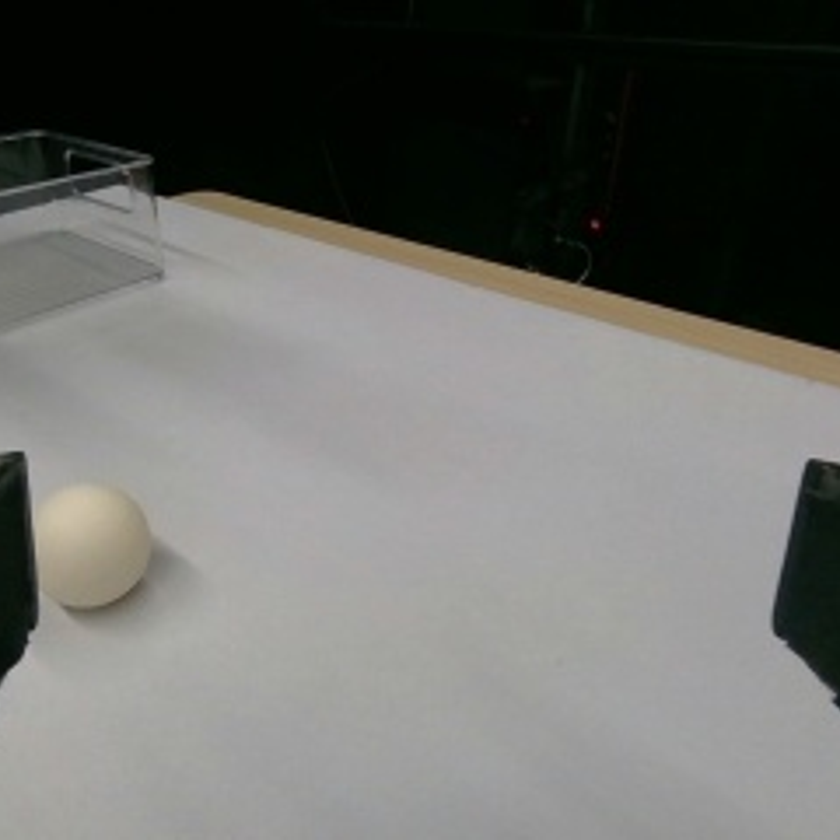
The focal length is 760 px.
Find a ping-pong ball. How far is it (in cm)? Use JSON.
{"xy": [96, 544], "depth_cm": 23.1}
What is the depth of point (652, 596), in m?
0.250
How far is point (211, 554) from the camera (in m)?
0.273
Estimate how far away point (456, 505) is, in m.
0.295
